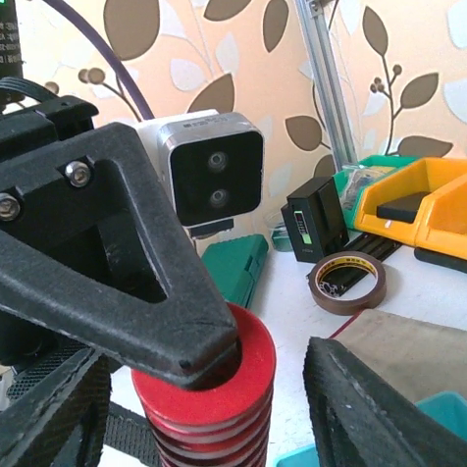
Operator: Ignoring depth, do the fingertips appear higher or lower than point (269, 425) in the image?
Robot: In the image, the fingertips appear higher than point (269, 425).
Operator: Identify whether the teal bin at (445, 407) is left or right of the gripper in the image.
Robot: Right, no doubt.
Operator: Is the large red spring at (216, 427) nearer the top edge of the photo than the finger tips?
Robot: No.
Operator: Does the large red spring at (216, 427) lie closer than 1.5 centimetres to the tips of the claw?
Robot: no
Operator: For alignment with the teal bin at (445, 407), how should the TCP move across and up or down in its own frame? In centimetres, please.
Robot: You'd move 18 centimetres right and 17 centimetres down.
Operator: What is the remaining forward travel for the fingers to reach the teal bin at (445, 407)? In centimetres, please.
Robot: Roughly 12 centimetres ahead of the tips.
